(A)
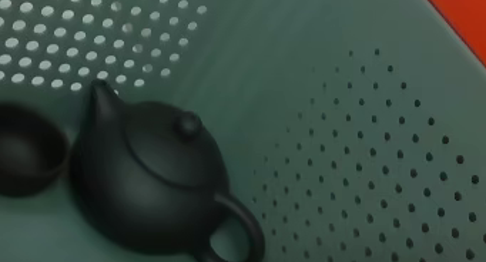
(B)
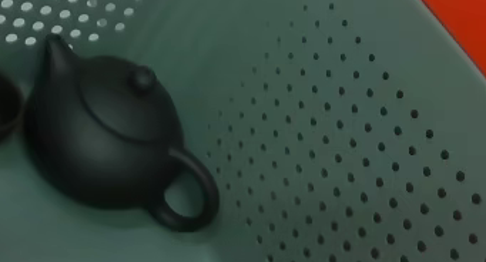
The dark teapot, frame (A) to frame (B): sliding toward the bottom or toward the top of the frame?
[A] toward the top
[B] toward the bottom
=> [A] toward the top
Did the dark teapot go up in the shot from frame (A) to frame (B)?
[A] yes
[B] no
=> [A] yes
